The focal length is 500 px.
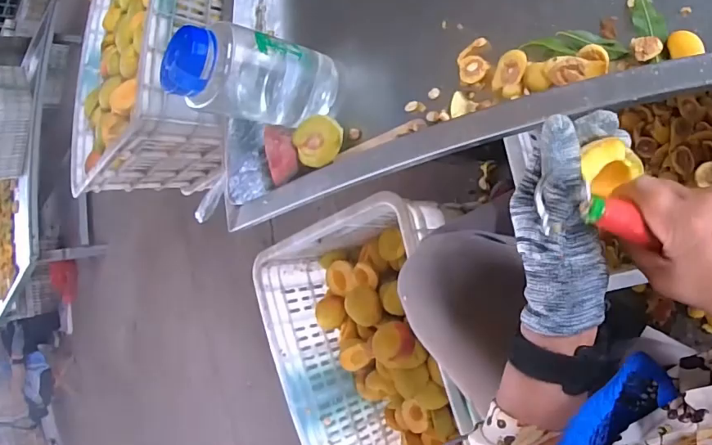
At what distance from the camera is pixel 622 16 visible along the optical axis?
37.5 cm

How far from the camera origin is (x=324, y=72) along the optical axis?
591 mm

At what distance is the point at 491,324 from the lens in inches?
15.45

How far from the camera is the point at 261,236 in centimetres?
127.6

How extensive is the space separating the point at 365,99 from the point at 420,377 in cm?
44.3

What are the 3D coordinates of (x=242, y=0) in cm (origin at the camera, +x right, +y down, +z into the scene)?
(-19.8, -32.3, 69.6)

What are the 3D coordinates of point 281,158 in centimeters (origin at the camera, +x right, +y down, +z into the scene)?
(-8.8, -7.2, 56.6)

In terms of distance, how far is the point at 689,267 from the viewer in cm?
23.3

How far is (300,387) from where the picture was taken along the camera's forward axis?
0.851 meters

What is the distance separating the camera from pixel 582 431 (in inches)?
9.22

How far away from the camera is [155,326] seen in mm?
1751

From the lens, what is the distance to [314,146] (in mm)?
559

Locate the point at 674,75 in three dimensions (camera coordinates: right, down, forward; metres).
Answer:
(0.219, -0.117, 0.303)
